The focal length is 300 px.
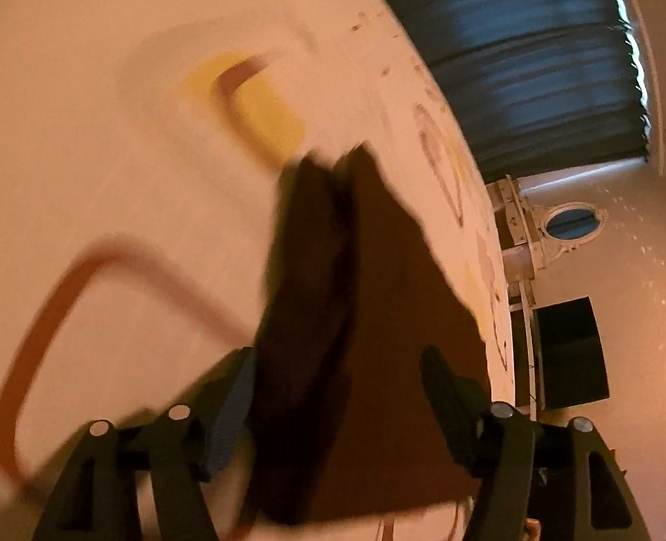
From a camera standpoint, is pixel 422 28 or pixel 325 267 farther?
pixel 422 28

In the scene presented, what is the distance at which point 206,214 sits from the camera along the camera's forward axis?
0.114 m

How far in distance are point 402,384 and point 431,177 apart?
0.363 meters

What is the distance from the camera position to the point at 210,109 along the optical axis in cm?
12.4

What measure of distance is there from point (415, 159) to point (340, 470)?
1.274 feet

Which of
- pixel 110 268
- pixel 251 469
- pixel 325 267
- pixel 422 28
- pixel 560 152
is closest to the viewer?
pixel 110 268

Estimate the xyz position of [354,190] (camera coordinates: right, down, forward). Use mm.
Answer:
(14, -55, 201)

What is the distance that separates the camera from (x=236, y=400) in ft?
0.282

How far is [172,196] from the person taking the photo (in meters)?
0.102

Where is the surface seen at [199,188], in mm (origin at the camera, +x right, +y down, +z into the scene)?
(-55, -34, 113)

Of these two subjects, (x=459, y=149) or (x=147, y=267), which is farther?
(x=459, y=149)

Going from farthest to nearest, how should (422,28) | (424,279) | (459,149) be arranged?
(422,28), (459,149), (424,279)

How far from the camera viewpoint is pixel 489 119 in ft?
7.893

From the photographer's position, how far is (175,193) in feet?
0.338

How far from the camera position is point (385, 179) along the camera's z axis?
281 millimetres

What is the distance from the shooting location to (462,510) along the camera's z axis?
0.276m

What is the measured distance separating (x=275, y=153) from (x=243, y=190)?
3.9 cm

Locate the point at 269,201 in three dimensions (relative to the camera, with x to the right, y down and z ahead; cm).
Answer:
(-3.2, -3.4, 14.6)

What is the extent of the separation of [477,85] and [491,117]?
0.371 m

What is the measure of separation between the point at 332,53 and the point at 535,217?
10.371 ft

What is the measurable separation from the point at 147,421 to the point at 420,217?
0.330 meters

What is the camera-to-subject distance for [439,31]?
1884 mm

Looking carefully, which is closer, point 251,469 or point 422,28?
point 251,469
